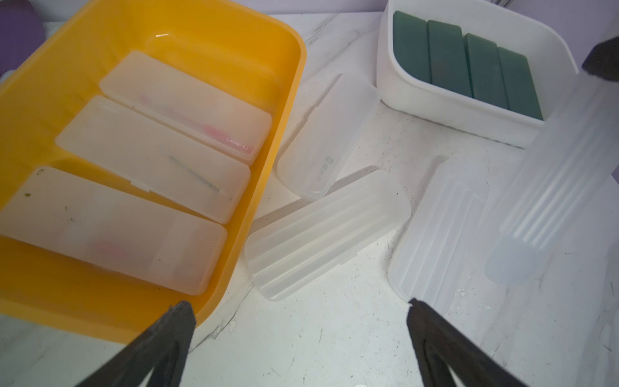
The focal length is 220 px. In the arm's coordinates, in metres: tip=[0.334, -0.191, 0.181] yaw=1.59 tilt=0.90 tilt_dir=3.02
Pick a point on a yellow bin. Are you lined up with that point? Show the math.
Yellow bin: pixel (230, 46)
Going straight down, the gripper lands at: (279, 302)
Error right in the picture ≈ -0.089 m
Error up in the picture ≈ 0.326 m
Picture right, in the arm's axes = (cos(yaw), sin(yaw)) = (cos(1.59), sin(1.59)) = (-0.019, 1.000)
Picture up, in the arm's axes = (-sin(yaw), cos(yaw)) = (-1.000, -0.019)
Move = error right × picture right + error up × picture up = -0.089 × (-0.019, 1.000) + 0.326 × (-1.000, -0.019) = (-0.324, -0.095) m
New position = tip + move = (0.334, -0.191) + (-0.324, -0.095) = (0.010, -0.286) m
Distance to move = √((-0.324)² + (-0.095)²) = 0.338 m
Lined up (within 0.02 m)? 0.338 ≥ 0.02, so no
